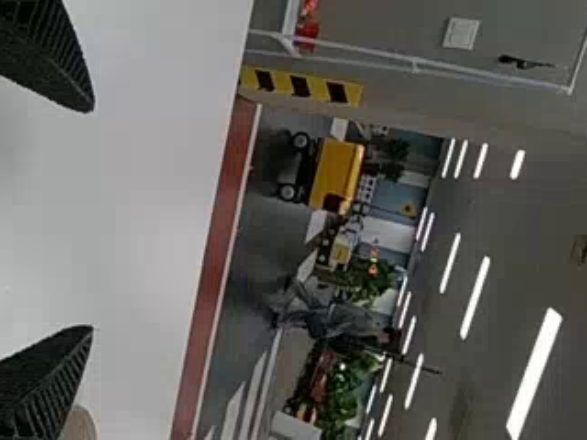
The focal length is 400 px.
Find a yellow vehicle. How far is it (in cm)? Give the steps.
Pixel: (323, 187)
Edge pixels: (313, 207), (330, 138)
Span in pixels = sqrt((330 - 313)^2 + (207 - 138)^2) = 71 px
True span ≈ 71.9 cm
Depth = focal length * true span / span in pixels = 400 * 71.9 / 71 = 405.1 cm
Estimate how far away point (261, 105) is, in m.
3.089
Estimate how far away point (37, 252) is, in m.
0.269
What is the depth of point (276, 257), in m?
4.787
